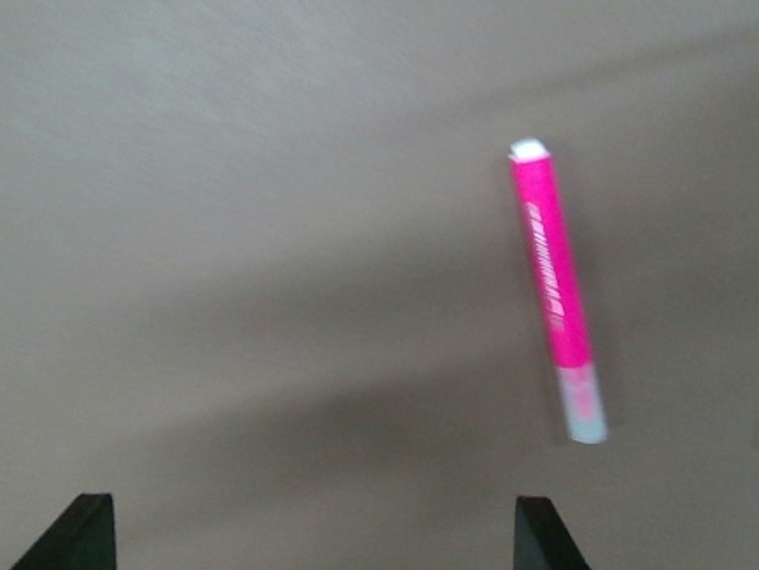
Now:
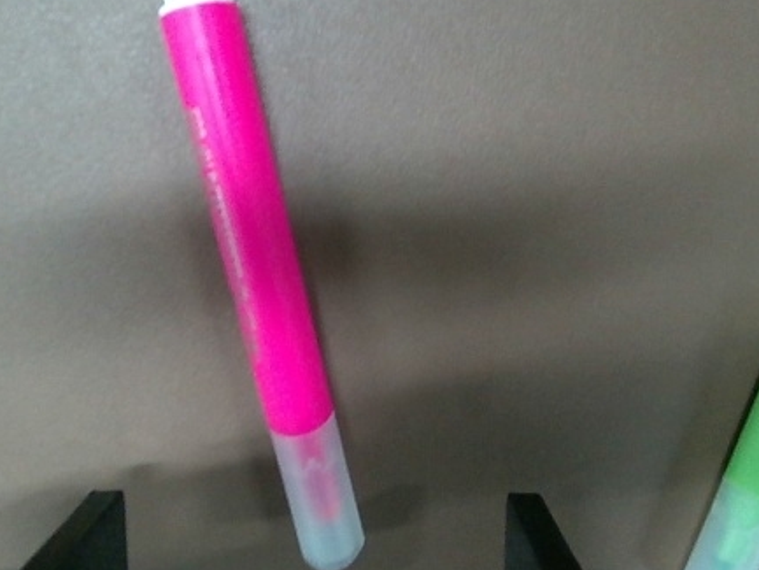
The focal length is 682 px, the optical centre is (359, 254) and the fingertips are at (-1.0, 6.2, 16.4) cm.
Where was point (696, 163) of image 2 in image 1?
out of view
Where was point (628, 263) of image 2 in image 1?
[742, 272]
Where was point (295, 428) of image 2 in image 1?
[573, 363]
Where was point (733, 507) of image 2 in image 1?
out of view
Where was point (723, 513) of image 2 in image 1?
out of view
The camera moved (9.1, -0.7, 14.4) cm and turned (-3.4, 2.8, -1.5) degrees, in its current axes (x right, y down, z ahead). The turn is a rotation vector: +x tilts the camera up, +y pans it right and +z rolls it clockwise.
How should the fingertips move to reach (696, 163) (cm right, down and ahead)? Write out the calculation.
Same point in image 1: out of view, so can't triangulate
Estimated depth ≈ 16.0 cm
Right of the camera = (x - centre x) · depth / focal length = (696 - 359) · 16.0 / 682 = 7.9 cm
Down from the camera = (y - centre y) · depth / focal length = (163 - 254) · 16.0 / 682 = -2.1 cm
Offset = (right, down, depth) - fingertips = (7.9, -2.1, 16.0) - (-1.0, 6.2, 16.4) = (8.9, -8.3, -0.4) cm
Between the fingers? no
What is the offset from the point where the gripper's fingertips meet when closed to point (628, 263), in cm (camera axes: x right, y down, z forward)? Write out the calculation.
Same point in image 1: (742, 272)
Lens distortion: too large to triangulate
Estimated depth ≈ 16.3 cm
Right of the camera = (x - centre x) · depth / focal length = (628 - 359) · 16.3 / 682 = 6.4 cm
Down from the camera = (y - centre y) · depth / focal length = (263 - 254) · 16.3 / 682 = 0.2 cm
Offset = (right, down, depth) - fingertips = (6.4, 0.2, 16.3) - (-1.0, 6.2, 16.4) = (7.4, -6.0, -0.1) cm
Between the fingers? no
